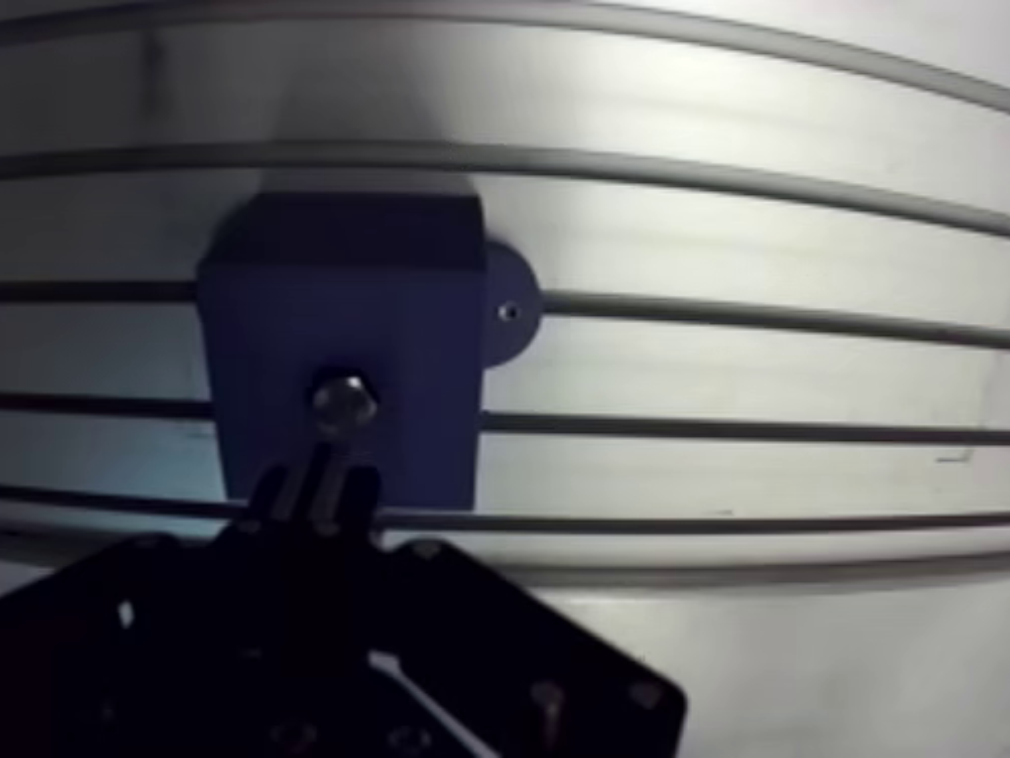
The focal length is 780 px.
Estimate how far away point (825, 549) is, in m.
0.333
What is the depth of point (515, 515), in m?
0.323
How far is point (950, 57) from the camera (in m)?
0.217
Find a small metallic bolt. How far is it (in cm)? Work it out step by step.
Location: (343, 404)
Edge pixels: (330, 379), (355, 430)
Span in the image = sqrt((355 - 330)^2 + (430 - 379)^2) = 57 px
True span ≈ 1.5 cm
Distance = focal length * true span / span in the image = 780 * 1.5 / 57 = 20.5 cm
